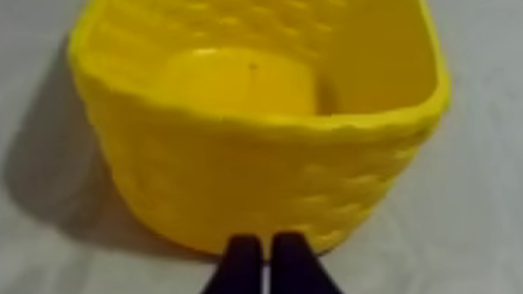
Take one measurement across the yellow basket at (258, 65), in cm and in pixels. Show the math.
Real span ≈ 18.2 cm
Edge pixels: (76, 82), (448, 82)
Span in the image = 448 - 76 = 372 px
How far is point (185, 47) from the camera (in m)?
0.500
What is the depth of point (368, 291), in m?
0.355
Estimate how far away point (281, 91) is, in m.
0.489
